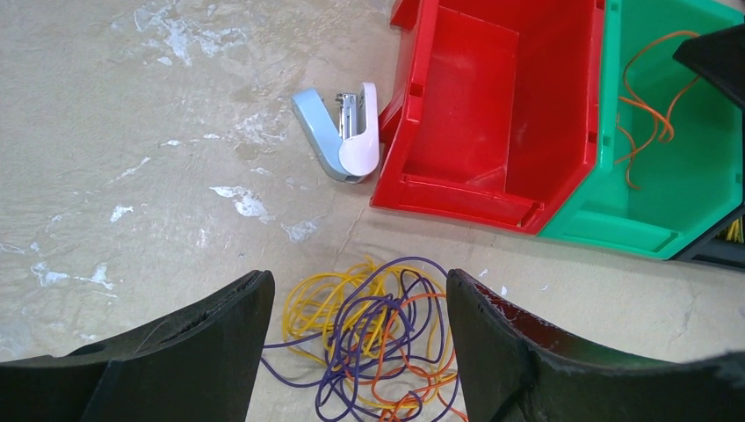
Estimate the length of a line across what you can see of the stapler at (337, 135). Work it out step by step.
True size ≈ 4.5 cm
Edges: (308, 138), (378, 131)
Size in pixels = √((378 − 308)² + (138 − 131)²) = 70 px
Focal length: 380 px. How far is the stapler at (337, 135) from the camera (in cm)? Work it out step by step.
Distance = focal length × true size ÷ size in pixels = 380 × 4.5 ÷ 70 = 24.4 cm
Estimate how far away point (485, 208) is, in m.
0.244
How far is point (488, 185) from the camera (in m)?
0.288
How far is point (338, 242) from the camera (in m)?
0.255
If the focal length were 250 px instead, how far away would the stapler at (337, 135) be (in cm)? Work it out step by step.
Distance = focal length × true size ÷ size in pixels = 250 × 4.5 ÷ 70 = 16.1 cm
